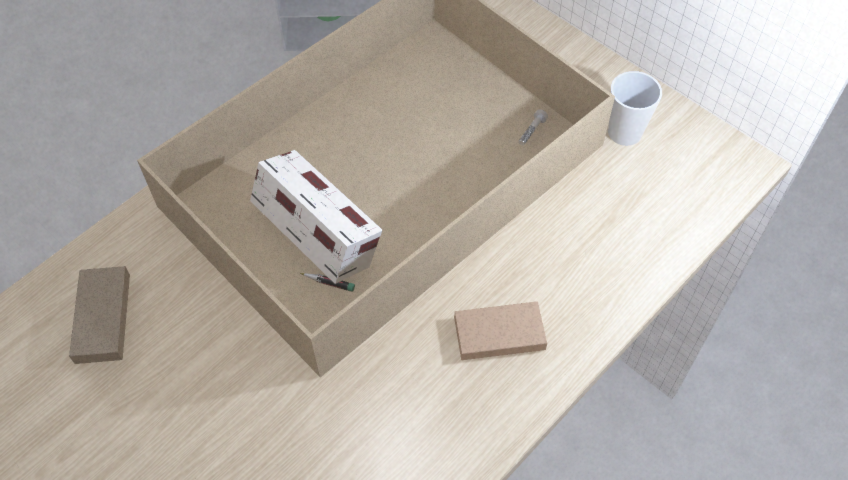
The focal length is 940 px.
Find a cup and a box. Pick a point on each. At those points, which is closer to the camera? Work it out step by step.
Cup: at (633, 95), depth ≈ 152.1 cm
Box: at (500, 330), depth ≈ 133.6 cm
Comparison: 133.6 < 152.1
Answer: box
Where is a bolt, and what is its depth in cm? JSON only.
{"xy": [538, 119], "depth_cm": 154.4}
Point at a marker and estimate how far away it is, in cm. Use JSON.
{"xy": [329, 282], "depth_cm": 138.9}
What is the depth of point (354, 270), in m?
1.385
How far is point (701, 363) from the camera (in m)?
2.361
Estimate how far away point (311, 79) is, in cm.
154.6
